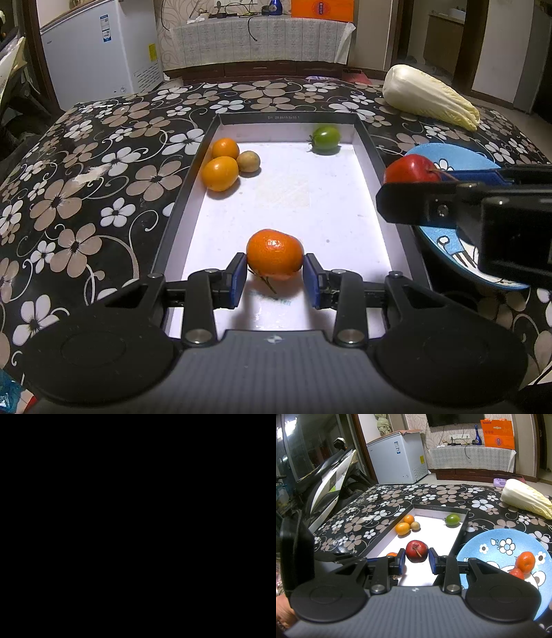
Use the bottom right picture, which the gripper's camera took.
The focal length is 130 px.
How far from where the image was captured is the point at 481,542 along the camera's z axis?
0.236m

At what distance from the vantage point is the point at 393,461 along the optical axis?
6.108ft

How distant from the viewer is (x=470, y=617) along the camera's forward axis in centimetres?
3.6

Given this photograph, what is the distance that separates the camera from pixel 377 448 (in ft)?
6.033

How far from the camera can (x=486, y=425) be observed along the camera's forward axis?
3.445 feet

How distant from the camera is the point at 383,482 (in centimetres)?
226.2

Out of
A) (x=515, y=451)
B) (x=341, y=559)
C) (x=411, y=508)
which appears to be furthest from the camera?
(x=515, y=451)

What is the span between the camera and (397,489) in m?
0.659

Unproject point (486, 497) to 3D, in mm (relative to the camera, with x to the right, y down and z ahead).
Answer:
(251, -79, 407)

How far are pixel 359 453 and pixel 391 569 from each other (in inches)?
99.88

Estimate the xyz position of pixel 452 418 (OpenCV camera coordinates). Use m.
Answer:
(0.562, -1.581, 1.474)

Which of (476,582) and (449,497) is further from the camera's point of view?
(449,497)

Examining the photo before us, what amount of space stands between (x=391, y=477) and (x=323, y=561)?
212.4 cm

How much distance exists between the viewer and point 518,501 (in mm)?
292

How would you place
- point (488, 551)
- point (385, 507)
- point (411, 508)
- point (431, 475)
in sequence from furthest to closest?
point (431, 475), point (385, 507), point (411, 508), point (488, 551)

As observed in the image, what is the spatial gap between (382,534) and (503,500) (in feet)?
1.257

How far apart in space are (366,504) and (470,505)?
466mm

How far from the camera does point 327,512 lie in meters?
0.942

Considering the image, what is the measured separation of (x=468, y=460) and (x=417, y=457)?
0.843 meters

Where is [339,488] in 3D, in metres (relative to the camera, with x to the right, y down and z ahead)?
(-0.723, -0.301, 1.027)

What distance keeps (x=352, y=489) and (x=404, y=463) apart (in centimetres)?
89.8

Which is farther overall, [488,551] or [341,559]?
[488,551]

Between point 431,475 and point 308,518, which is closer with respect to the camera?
point 308,518
